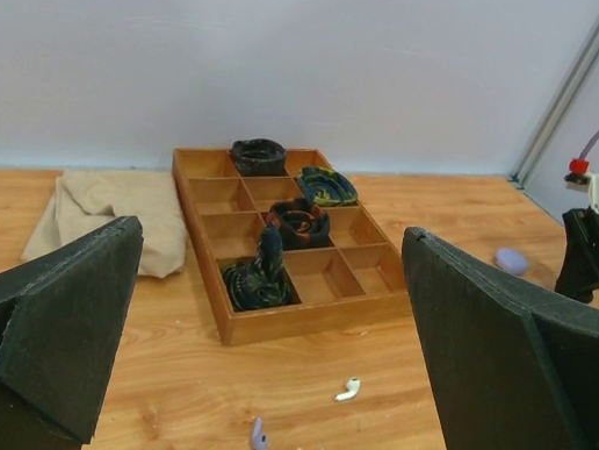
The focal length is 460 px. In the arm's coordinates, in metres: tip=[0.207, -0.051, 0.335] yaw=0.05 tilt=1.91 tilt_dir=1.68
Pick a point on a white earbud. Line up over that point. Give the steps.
White earbud: at (352, 385)
Spot straight below the gripper: below the image
Offset right in the image ≈ 0.146 m
Offset up in the image ≈ 0.181 m
Image right, in the arm's axes = (cos(yaw), sin(yaw)) = (cos(0.05), sin(0.05)) = (0.999, 0.050)
Image up, in the arm's axes = (-sin(yaw), cos(yaw)) = (-0.050, 0.999)
Move = offset right · image right + offset up · image up = 0.146 · (0.999, 0.050) + 0.181 · (-0.050, 0.999) = (0.137, 0.188) m
Goal = tip + move = (0.207, -0.051) + (0.137, 0.188) = (0.344, 0.137) m
Length of the move = √(0.137² + 0.188²) = 0.233 m
Lined up before the move (within 0.02 m)? 0.233 ≥ 0.02, so no
